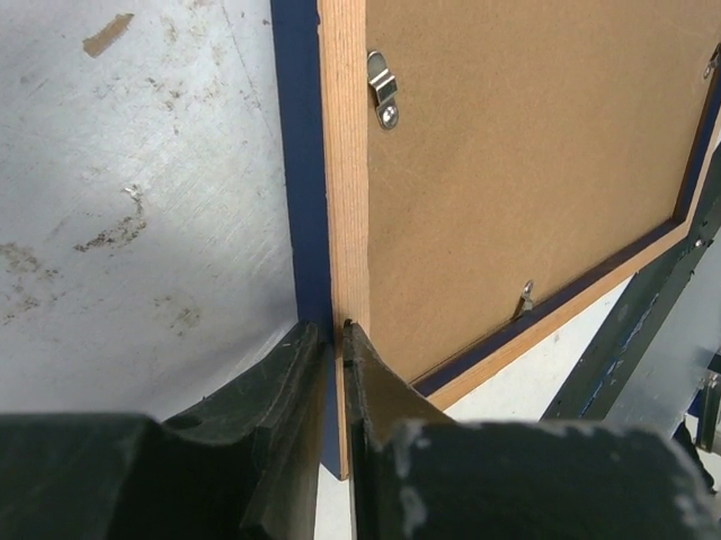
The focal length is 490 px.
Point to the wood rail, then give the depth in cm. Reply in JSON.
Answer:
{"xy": [345, 169], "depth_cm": 13.0}

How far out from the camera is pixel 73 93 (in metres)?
0.099

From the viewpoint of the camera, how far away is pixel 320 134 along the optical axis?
0.123 meters

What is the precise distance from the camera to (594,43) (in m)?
0.209

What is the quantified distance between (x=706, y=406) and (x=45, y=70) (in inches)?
41.86

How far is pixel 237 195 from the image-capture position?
0.131 m

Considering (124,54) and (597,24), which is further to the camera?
(597,24)

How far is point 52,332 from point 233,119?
67mm

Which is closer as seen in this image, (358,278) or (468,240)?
(358,278)

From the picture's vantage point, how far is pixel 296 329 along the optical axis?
13.3 cm

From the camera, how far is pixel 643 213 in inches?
12.69

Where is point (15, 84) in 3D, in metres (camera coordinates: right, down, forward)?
(-0.067, -0.036, 0.092)

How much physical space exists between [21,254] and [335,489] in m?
0.158

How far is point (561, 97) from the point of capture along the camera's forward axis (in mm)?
206

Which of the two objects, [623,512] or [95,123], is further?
[95,123]

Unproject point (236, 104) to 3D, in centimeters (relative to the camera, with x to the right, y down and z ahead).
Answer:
(-3.2, -4.2, 12.3)

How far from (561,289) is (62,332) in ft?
0.792

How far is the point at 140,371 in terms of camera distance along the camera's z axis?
12.9 cm
